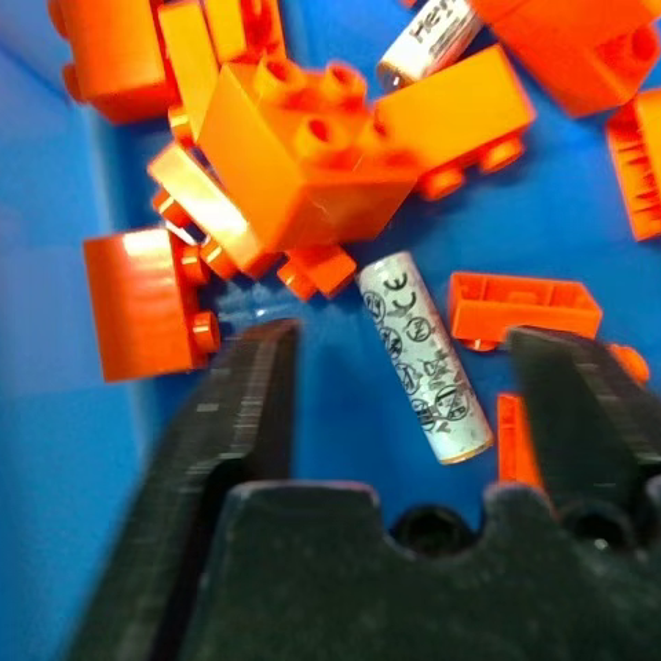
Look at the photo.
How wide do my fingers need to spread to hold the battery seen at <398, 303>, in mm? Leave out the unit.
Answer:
14
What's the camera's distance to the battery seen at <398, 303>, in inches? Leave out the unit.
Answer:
5
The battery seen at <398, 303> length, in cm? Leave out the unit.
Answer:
5
